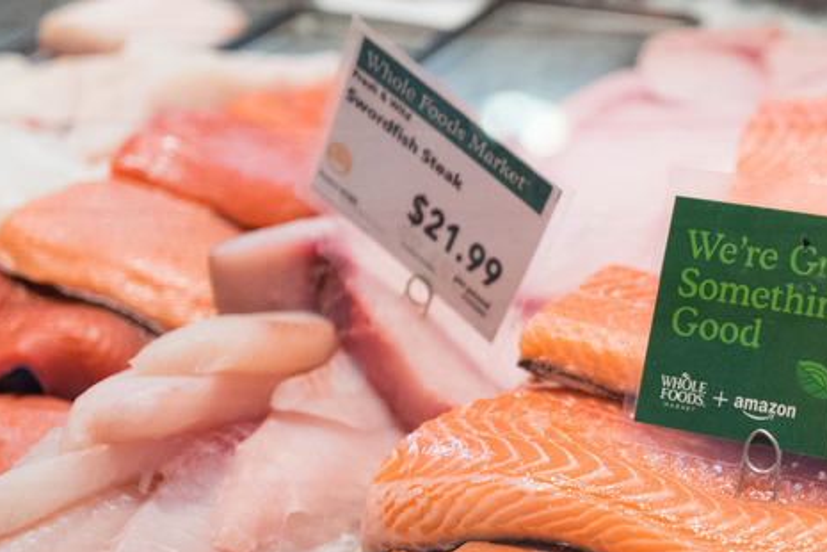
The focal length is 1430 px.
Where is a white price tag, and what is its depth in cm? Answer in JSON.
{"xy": [433, 182], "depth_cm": 59.3}
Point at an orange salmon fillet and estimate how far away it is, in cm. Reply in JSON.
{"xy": [116, 250], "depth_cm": 67.2}
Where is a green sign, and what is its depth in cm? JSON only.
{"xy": [806, 333], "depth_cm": 48.0}
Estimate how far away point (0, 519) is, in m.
0.528
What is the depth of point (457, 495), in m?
0.503
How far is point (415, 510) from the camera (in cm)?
51.1
